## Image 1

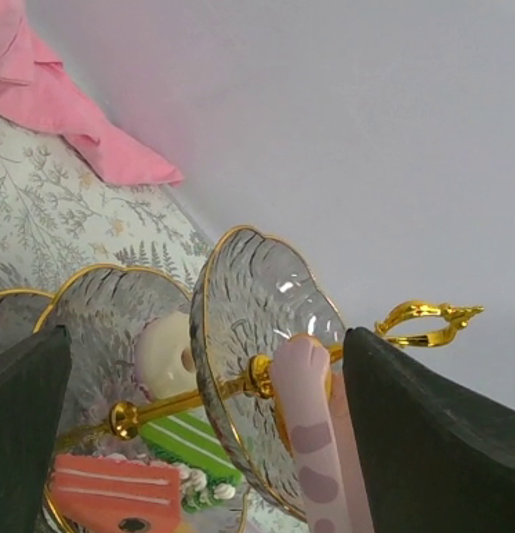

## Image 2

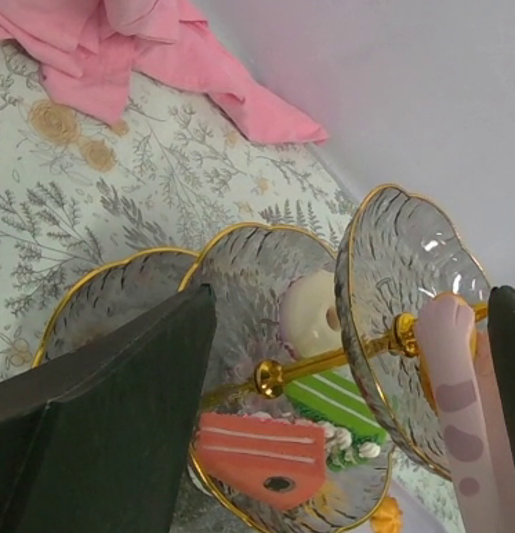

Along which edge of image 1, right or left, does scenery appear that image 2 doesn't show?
Right.
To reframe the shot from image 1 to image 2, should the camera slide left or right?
Left.
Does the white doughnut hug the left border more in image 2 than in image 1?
No.
